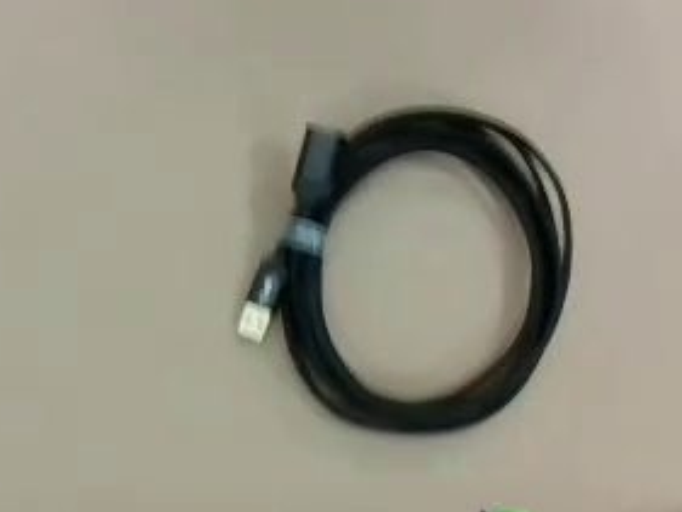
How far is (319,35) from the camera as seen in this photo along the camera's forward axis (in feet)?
1.338

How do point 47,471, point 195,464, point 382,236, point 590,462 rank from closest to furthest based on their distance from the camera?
point 47,471, point 195,464, point 382,236, point 590,462

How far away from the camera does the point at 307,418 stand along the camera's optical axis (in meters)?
0.391

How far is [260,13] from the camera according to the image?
1.307 feet

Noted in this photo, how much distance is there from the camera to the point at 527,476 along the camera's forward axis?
0.431 meters

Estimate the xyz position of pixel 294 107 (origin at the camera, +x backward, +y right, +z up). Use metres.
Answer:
(-0.400, -0.020, 0.068)

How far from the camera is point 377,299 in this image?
1.337 feet

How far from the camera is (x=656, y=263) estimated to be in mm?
469

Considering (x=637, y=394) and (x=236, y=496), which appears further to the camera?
(x=637, y=394)

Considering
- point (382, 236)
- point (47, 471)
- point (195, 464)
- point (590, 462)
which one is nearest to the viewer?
point (47, 471)

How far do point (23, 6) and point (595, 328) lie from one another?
32.5cm

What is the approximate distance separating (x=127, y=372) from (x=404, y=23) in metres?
0.215

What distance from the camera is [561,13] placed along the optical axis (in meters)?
0.459

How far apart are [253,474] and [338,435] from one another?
0.043 meters

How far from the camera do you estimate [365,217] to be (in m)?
0.409

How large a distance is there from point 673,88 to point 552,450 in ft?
0.720

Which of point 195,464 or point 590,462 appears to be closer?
point 195,464

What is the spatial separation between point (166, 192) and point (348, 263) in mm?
90

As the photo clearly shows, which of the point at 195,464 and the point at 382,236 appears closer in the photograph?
the point at 195,464

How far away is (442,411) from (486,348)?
0.044 m

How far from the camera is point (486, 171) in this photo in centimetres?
42.9

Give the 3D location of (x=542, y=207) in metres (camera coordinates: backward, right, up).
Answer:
(-0.428, 0.101, 0.025)

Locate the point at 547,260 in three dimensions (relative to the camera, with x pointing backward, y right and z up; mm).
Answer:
(-428, 103, -2)
